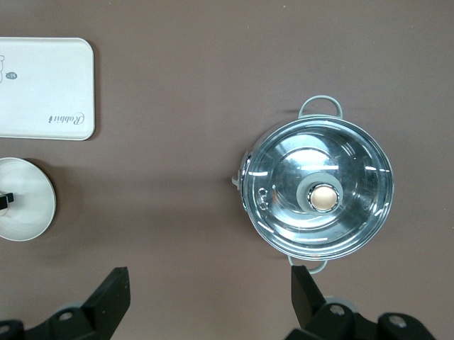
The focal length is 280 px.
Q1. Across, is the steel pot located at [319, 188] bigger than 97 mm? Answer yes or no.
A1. Yes

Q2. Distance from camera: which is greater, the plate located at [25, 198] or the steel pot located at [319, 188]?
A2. The plate

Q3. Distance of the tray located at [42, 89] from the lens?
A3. 61.4 cm

